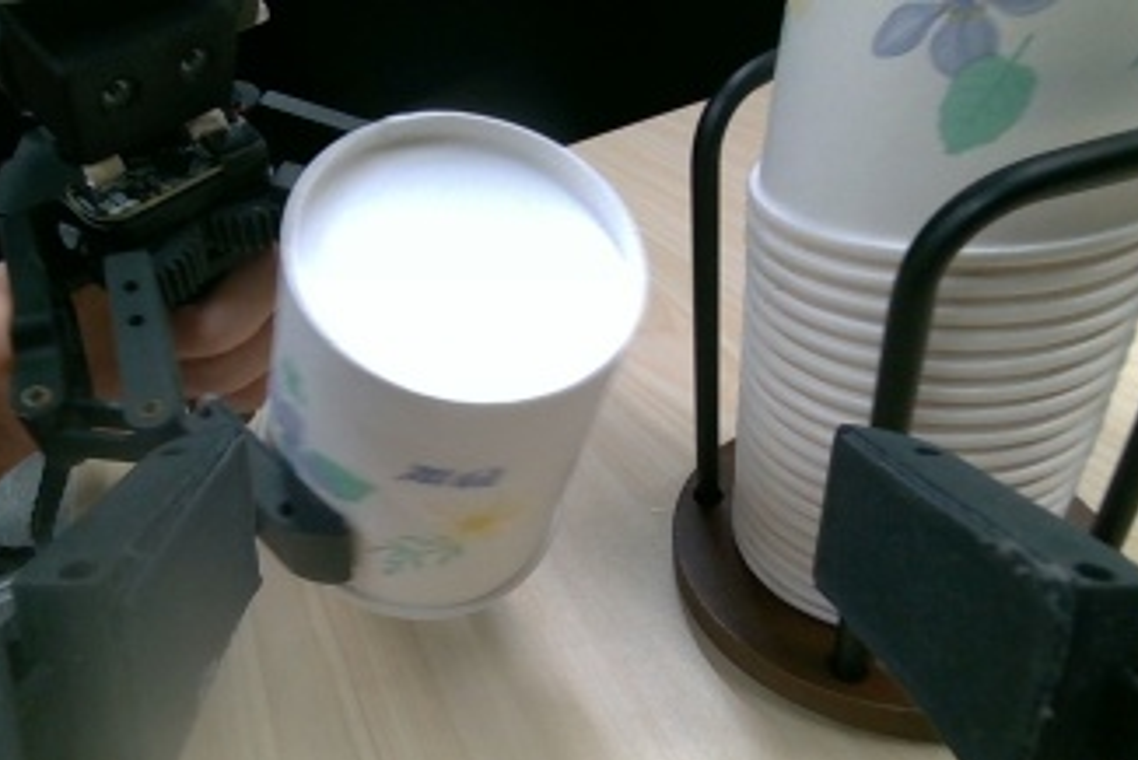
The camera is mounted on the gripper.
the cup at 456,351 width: 4.9 cm
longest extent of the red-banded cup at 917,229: not in view
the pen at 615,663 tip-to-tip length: not in the image
